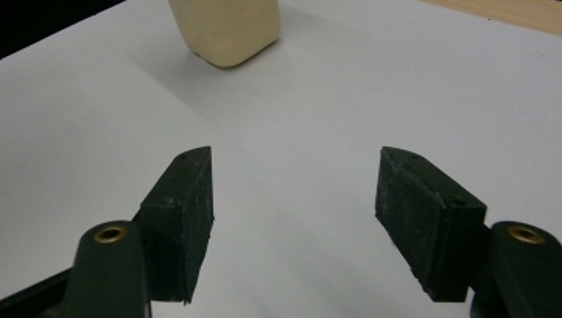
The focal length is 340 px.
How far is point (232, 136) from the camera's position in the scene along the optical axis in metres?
0.260

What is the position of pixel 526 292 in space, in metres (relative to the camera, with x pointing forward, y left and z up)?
(0.056, -0.040, -0.021)

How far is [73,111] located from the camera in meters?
0.309

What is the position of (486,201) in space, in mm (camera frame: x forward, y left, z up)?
(197, -117, -24)

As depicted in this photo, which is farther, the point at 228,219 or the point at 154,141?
the point at 154,141

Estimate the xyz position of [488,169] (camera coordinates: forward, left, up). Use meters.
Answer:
(0.211, -0.126, -0.006)

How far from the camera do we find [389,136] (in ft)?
0.783

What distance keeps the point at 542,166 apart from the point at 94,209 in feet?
0.952

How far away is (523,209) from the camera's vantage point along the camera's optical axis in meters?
0.192

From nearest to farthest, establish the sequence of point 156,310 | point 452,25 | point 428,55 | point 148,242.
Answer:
point 148,242, point 156,310, point 428,55, point 452,25

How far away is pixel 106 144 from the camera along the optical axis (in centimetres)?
27.4

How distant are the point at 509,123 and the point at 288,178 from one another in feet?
0.500

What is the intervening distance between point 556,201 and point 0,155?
40.8 centimetres

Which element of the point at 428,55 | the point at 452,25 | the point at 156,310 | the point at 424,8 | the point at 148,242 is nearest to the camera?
the point at 148,242

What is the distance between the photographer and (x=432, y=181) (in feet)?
0.268

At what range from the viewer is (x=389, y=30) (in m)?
0.322

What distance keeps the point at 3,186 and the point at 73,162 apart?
5.7cm

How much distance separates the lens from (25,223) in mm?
232

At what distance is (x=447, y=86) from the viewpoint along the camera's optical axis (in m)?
0.263

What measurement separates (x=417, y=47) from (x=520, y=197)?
158 millimetres

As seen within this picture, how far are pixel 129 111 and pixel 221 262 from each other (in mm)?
178

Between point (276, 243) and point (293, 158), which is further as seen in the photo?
point (293, 158)

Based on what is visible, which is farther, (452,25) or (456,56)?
(452,25)
